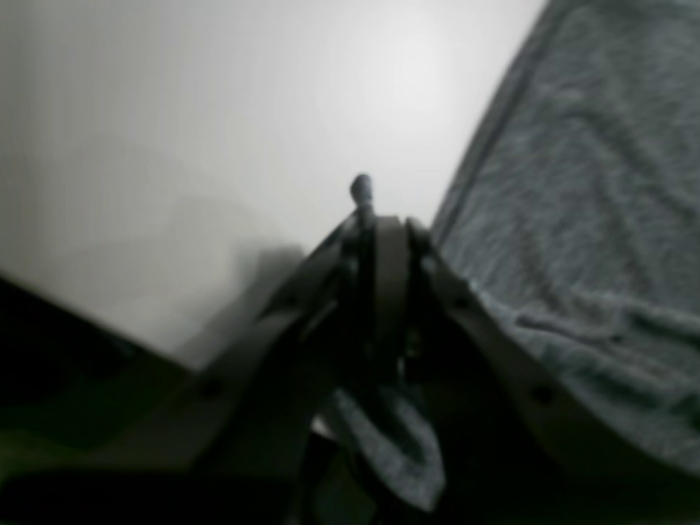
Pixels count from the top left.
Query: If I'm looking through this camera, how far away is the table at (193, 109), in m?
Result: 0.132m
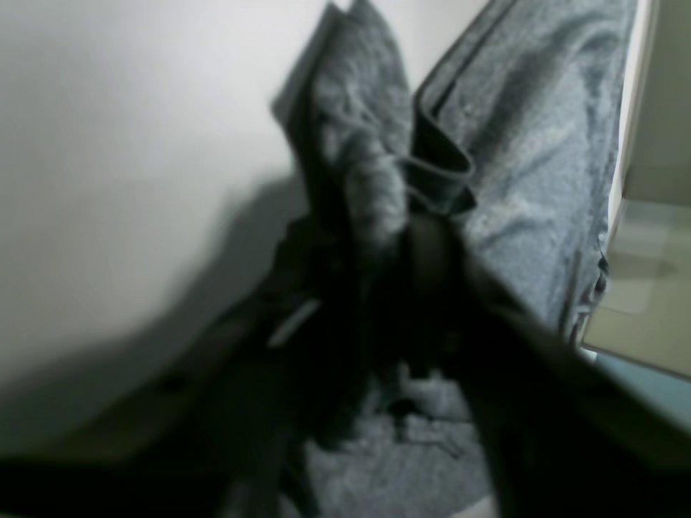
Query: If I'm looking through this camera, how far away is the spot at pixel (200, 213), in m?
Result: 0.084m
